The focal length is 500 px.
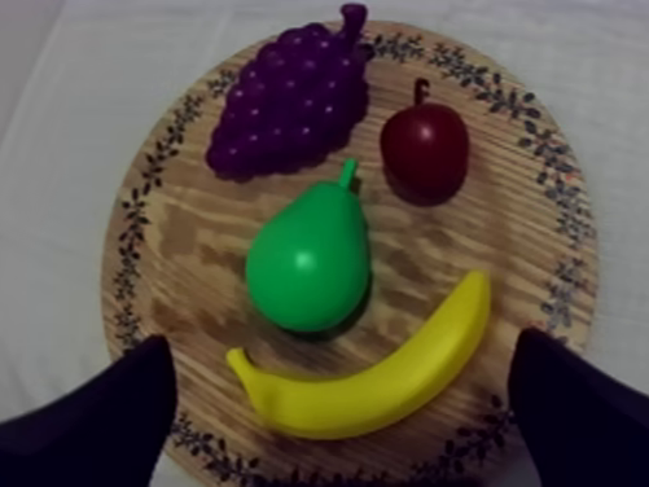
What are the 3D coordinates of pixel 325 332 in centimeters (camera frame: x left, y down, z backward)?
(-0.1, 5.3, -29.7)

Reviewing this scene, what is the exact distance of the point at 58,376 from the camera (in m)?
0.356

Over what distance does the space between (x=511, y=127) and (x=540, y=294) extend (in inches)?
4.02

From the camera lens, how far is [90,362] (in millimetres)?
348

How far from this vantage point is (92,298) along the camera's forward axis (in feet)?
1.182

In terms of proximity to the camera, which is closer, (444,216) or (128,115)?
(444,216)

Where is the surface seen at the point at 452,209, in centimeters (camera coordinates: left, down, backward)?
(-7.6, -2.0, -29.1)

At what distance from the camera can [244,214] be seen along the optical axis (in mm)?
332

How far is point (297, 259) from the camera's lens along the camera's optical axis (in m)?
0.248

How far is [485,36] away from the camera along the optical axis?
1.024 feet

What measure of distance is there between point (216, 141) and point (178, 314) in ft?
0.386

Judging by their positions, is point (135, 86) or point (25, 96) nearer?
point (135, 86)

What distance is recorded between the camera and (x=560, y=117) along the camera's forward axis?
0.284 m

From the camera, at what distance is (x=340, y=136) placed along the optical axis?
310 mm

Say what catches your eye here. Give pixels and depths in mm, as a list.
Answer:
- wooden board (180,259): 337 mm
- pear (308,259): 248 mm
- grapes (292,97): 284 mm
- banana (377,376): 248 mm
- small red fruit (424,145): 258 mm

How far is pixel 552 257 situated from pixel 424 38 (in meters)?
0.165

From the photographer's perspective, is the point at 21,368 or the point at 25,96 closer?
the point at 21,368

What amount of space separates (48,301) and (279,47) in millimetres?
280
